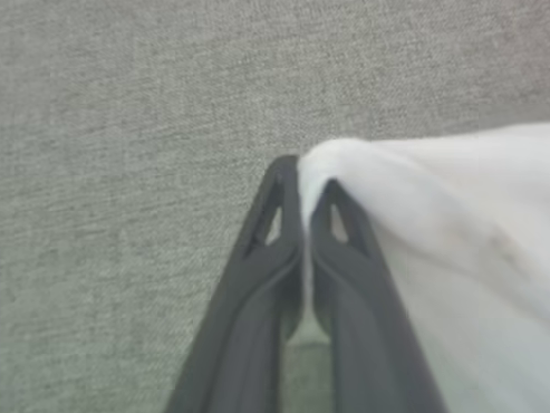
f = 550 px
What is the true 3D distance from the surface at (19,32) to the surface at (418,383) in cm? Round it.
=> 17 cm
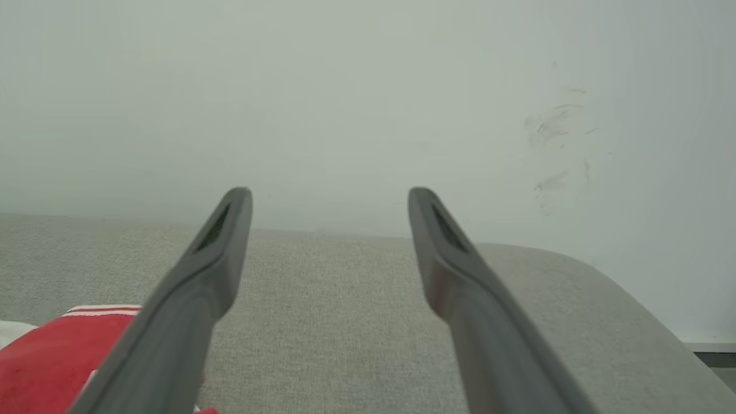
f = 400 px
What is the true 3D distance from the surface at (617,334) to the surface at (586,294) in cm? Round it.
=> 6 cm
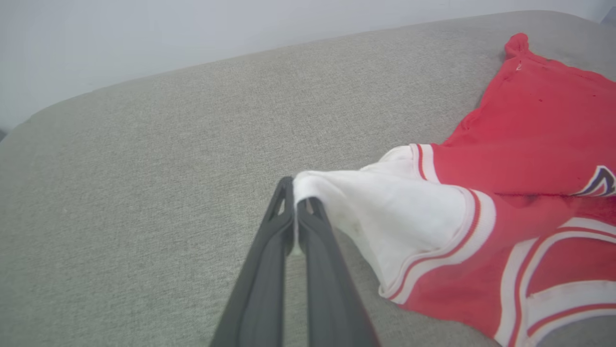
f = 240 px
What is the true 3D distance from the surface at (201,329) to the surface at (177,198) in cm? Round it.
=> 10 cm
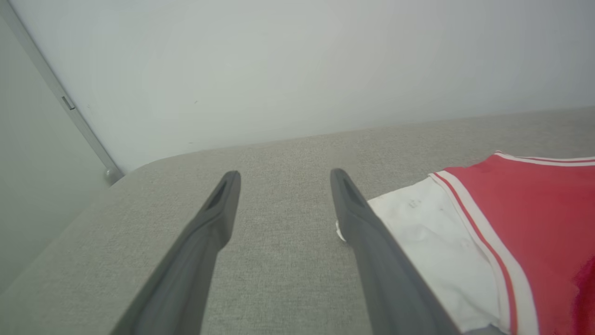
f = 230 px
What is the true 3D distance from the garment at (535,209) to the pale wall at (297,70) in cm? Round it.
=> 45 cm
